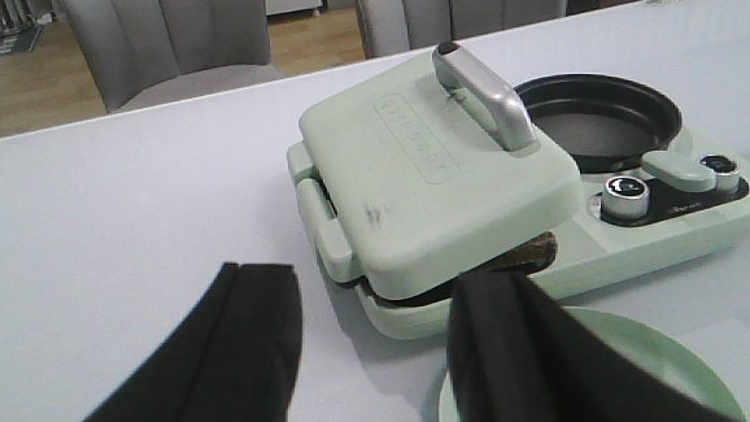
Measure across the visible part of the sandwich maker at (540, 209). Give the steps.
Actual size ≈ 16.7 cm
Endpoints: (501, 77), (567, 296)
Apparent size = sqrt((567 - 501)^2 + (296 - 77)^2) = 229 px
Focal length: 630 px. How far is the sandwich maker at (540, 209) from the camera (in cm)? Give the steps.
Distance from the camera = focal length * actual size / apparent size = 630 * 16.7 / 229 = 45.9 cm
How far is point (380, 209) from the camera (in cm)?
45.4
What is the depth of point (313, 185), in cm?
53.8
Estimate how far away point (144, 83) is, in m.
1.664
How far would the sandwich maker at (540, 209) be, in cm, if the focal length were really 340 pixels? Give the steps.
Distance from the camera = focal length * actual size / apparent size = 340 * 16.7 / 229 = 24.8 cm
